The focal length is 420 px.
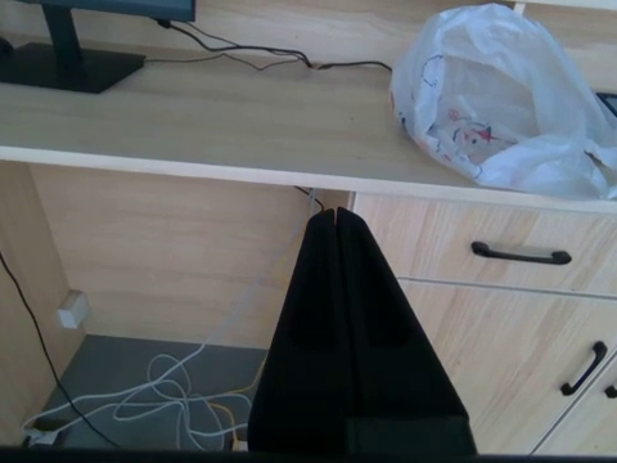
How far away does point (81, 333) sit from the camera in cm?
139.8

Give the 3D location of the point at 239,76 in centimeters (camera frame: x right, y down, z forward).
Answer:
(-12.2, -27.6, 74.6)

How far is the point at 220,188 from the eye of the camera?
1077mm

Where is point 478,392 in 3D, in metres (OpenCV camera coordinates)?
(0.307, 0.291, 0.740)

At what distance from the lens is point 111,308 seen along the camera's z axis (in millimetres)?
1367

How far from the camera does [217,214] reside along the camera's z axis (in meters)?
1.13

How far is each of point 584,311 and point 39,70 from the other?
92.9cm

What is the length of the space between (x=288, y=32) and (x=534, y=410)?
0.89 metres

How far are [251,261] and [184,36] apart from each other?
0.62 meters

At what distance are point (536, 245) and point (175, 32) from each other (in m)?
0.79

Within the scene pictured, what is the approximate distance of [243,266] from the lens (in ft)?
4.08

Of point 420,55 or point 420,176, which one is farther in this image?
point 420,55

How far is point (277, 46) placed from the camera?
2.922ft

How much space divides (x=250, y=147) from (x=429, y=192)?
0.23 meters

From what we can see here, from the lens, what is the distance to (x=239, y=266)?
4.086 feet

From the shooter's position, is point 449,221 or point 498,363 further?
point 498,363

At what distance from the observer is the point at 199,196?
110.0cm

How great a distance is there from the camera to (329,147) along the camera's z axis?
54.7cm

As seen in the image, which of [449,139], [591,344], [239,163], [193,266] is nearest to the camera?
[239,163]

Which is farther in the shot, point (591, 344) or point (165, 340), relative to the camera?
point (165, 340)

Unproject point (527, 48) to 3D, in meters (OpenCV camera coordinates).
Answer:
(0.323, -0.270, 0.616)

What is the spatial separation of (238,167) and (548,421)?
29.81 inches

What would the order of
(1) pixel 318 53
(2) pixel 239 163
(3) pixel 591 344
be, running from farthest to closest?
(1) pixel 318 53 > (3) pixel 591 344 > (2) pixel 239 163
